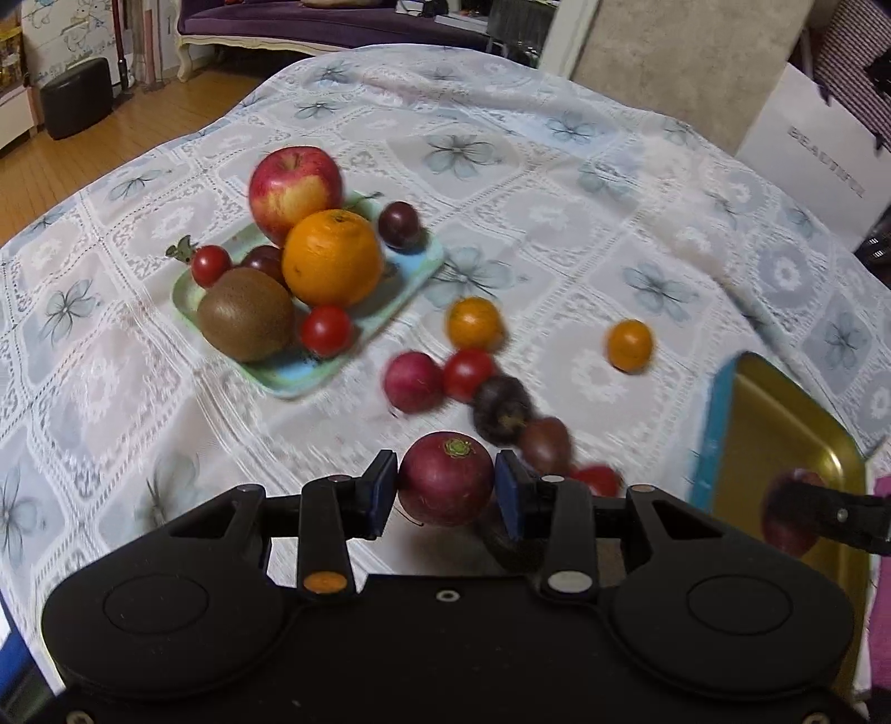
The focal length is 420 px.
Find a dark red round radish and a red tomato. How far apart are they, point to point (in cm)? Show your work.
Dark red round radish: pixel (446, 478), depth ~ 13.9 cm
Red tomato: pixel (469, 373), depth ~ 24.5 cm
Offset in the image plane ~ 3.6 cm
Depth offset = 24.5 - 13.9 = 10.6 cm
Total distance = sqrt(offset in the image plane**2 + depth offset**2) = sqrt(3.6**2 + 10.6**2) = 11.2 cm
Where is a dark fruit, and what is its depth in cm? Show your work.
Location: (502, 410)
Opposite edges: (475, 391), (525, 426)
Size in pixels = sqrt((525 - 475)**2 + (426 - 391)**2) = 61 px
Actual size ~ 3.5 cm
Depth = focal length * actual size / size in pixels = 420 * 3.5 / 61 = 24.1 cm
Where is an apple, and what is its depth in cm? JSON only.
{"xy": [294, 184], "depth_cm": 25.3}
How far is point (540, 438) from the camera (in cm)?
21.8
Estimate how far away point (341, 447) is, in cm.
22.4
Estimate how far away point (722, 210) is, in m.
0.403
